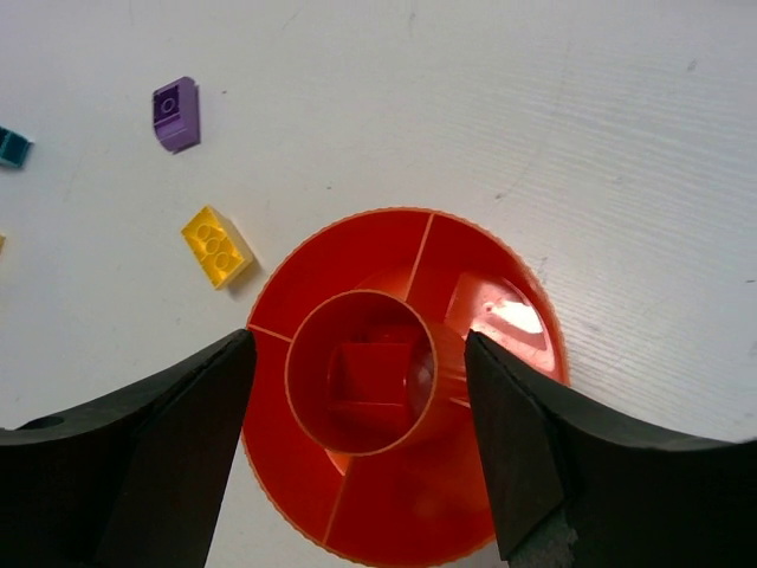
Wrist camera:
If a spotlight crossed the photo starting at the left edge, would it light the purple lego at (178, 99) before or after lighting the centre?
=> before
If y counts upward from the bottom of the image, does max(y of the yellow brick at (221, 251), y of the purple lego at (178, 99)) equal the y of the yellow brick at (221, 251)?
=> no
